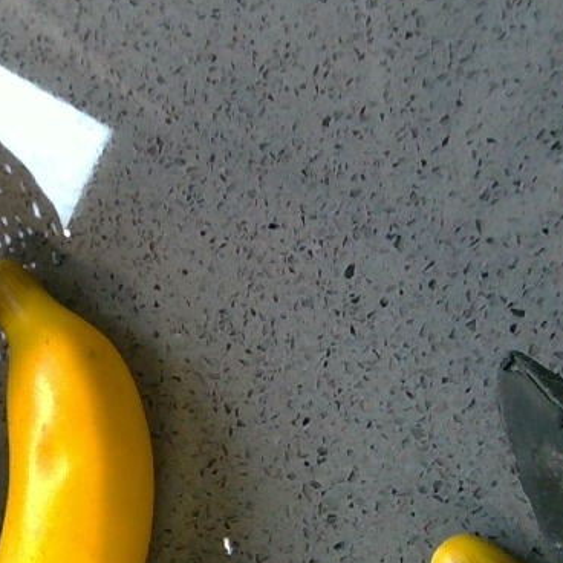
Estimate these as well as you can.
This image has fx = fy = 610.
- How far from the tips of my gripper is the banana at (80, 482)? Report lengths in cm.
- About 7.6 cm.
